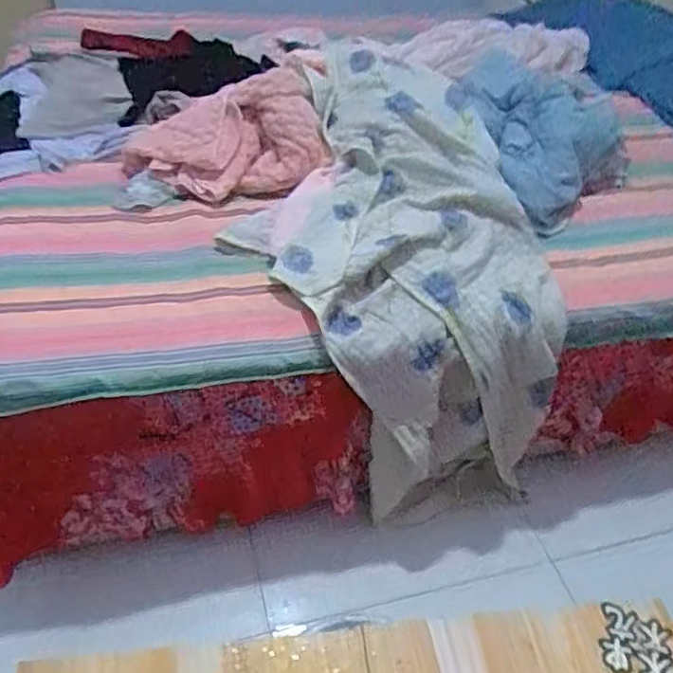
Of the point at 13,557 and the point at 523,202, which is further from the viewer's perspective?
the point at 523,202

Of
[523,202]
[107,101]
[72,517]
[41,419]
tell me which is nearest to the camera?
[41,419]

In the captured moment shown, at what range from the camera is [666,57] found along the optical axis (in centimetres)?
207.7

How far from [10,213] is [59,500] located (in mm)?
555

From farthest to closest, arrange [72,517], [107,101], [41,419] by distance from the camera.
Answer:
[107,101] > [72,517] > [41,419]

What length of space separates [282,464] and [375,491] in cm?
20.1

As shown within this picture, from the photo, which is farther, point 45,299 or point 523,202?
point 523,202

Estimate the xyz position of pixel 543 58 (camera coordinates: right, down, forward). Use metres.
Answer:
(0.651, -0.874, 2.035)

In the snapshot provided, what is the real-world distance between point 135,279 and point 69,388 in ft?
0.737

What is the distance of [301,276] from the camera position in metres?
1.139

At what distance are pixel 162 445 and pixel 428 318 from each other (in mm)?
517

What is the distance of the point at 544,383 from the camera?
1254mm

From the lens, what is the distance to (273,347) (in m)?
1.080

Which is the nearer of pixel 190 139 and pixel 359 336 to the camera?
pixel 359 336

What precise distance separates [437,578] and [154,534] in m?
0.575

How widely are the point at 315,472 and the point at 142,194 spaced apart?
0.654 metres

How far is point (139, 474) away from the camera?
1.158m

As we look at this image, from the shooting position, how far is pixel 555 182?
143.6 centimetres

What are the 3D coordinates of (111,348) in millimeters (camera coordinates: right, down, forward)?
(-368, 19, 1060)

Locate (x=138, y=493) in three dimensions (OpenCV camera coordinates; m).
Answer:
(-0.361, 0.287, 1.184)

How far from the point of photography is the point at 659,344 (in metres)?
1.298

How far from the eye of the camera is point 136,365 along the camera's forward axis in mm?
1022

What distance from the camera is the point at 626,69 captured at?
2.061 m
